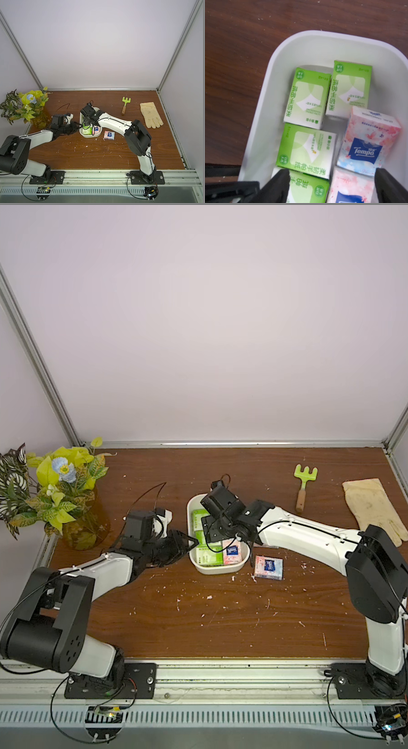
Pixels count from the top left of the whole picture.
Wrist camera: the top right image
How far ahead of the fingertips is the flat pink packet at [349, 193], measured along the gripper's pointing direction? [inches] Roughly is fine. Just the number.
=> 1
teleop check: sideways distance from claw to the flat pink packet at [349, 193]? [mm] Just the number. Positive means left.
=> -25
